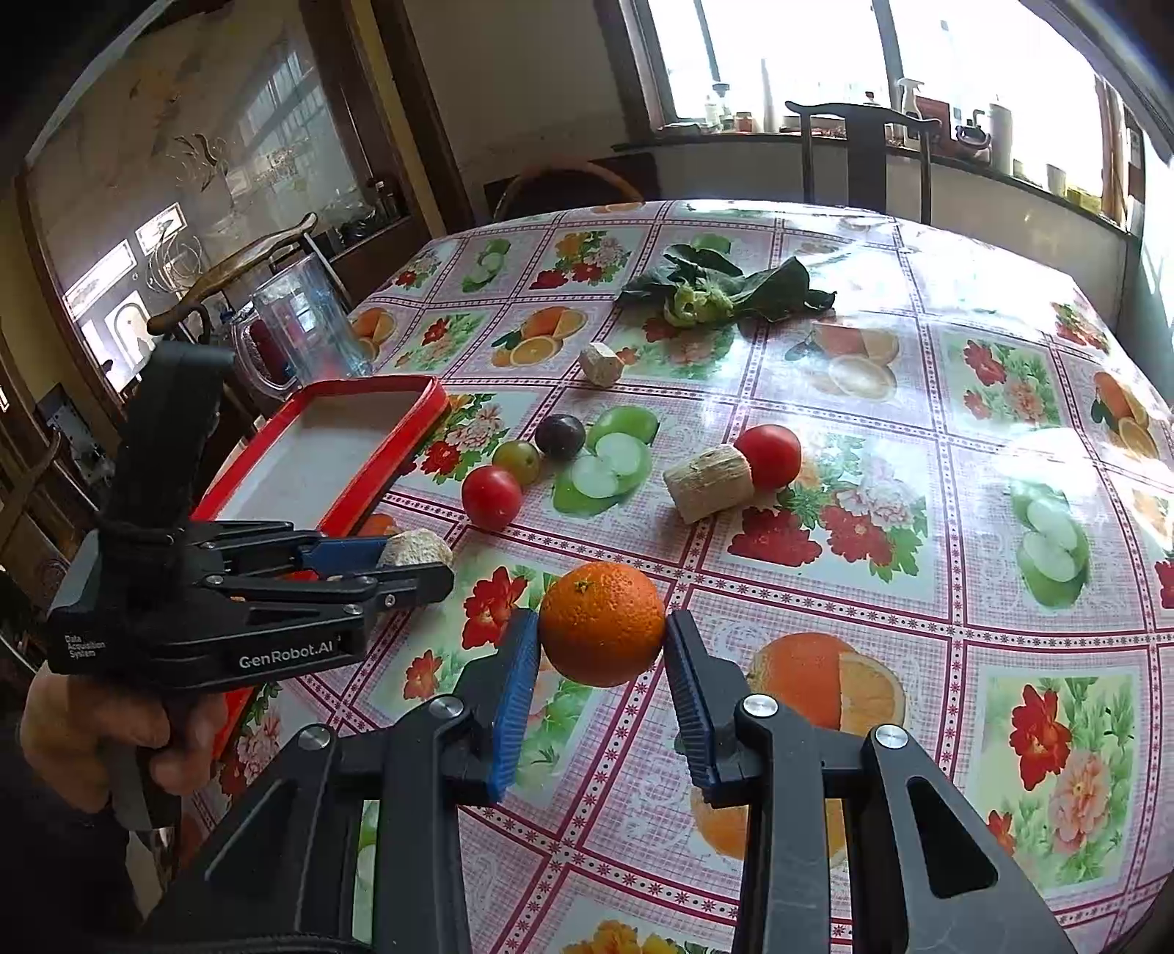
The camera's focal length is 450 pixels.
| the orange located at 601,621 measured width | 33 mm |
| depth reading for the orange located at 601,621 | 110 mm |
